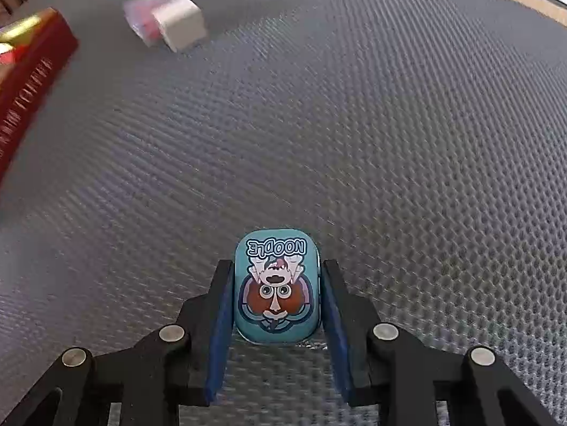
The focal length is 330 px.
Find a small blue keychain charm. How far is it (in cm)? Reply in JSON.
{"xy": [277, 265], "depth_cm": 9.9}
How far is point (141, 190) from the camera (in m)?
0.175
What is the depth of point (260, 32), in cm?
23.0
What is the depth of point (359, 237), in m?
0.146
